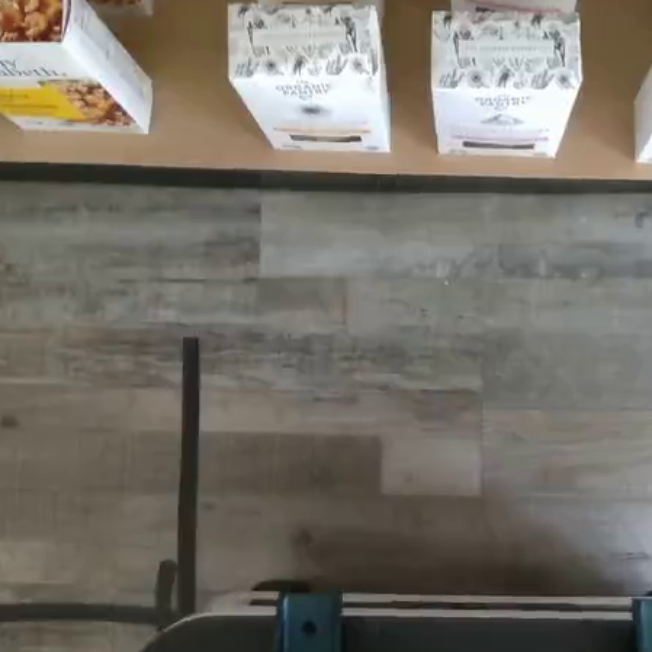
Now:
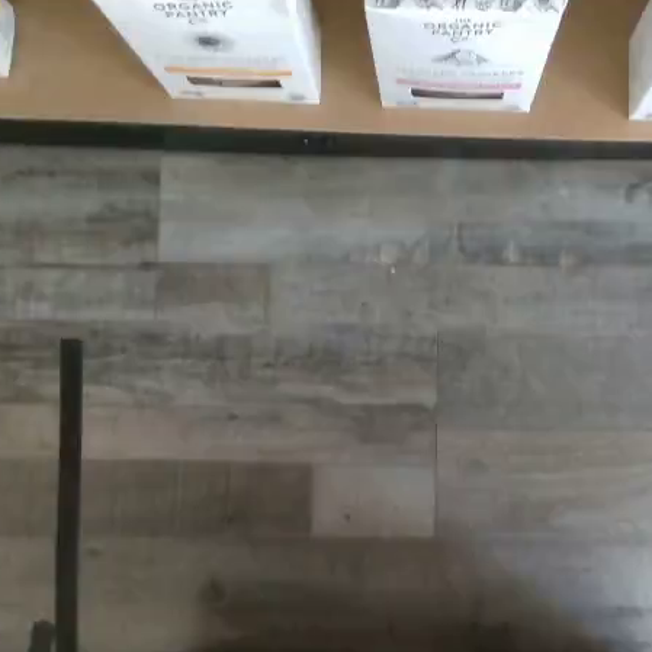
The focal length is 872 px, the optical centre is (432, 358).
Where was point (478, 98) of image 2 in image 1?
[514, 147]
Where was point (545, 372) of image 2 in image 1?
[569, 364]
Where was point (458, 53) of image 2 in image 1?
[499, 117]
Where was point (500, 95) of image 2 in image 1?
[532, 145]
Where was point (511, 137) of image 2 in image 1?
[541, 175]
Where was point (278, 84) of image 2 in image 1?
[359, 139]
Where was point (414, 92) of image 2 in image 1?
[465, 144]
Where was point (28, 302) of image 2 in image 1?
[157, 309]
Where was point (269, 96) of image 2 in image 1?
[351, 147]
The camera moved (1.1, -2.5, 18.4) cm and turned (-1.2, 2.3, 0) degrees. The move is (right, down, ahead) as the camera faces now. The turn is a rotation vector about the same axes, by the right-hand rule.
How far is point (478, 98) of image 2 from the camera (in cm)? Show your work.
In image 1: (514, 147)
Lens distortion: small
Without the rotation = (514, 147) rotated by (1.2, -2.3, 0) degrees = (479, 128)
Shift in y = 128 - 98 = 30 px
Pixels from centre = 128 - 358 = -230 px
Depth = (focal length × move down - pixels from centre × move ahead) / shift = (872 × (-2.5) - (-230) × 18.4) / 30 = (-2180 - (-4232)) / 30 = 2052 / 30 = 68.4 cm
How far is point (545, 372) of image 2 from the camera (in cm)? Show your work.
In image 1: (569, 364)
Lens distortion: small
Without the rotation = (569, 364) rotated by (1.2, -2.3, 0) degrees = (533, 346)
Shift in y = 346 - 372 = -26 px
Pixels from centre = 346 - 358 = -12 px
Depth = (focal length × move down - pixels from centre × move ahead) / shift = (872 × (-2.5) - (-12) × 18.4) / (-26) = (-2180 - (-220.8)) / (-26) = -1959.2 / (-26) = 75.4 cm
